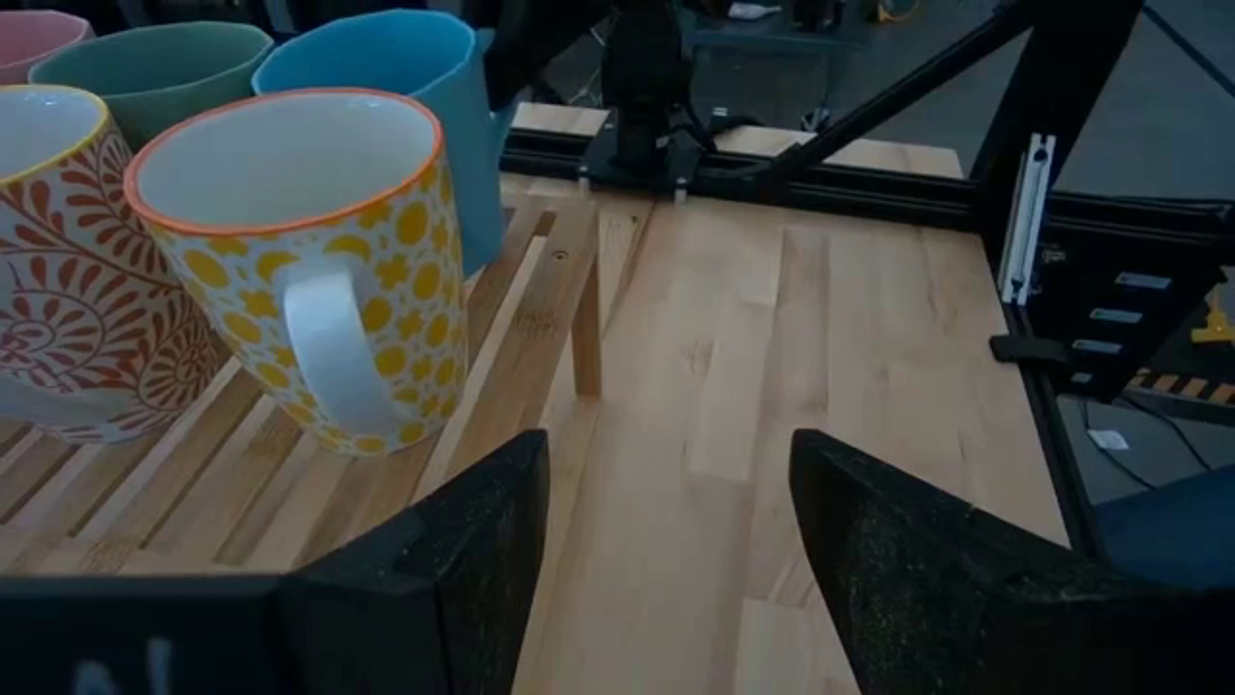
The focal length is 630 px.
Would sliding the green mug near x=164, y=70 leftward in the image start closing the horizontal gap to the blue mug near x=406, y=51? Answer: no
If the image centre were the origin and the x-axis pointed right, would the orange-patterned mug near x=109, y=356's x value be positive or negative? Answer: negative
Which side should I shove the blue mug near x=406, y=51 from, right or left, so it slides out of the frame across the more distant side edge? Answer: left
